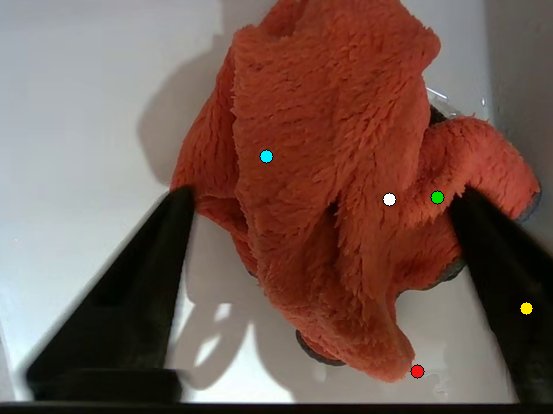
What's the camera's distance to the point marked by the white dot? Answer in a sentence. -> Its depth is about 107 millimetres.
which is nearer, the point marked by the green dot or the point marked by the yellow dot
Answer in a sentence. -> The point marked by the yellow dot is nearer.
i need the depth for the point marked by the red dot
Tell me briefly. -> About 174 millimetres from the camera.
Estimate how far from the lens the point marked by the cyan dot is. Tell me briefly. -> Estimated at 104 millimetres.
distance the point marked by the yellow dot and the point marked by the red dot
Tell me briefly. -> About 104 millimetres, straight-line.
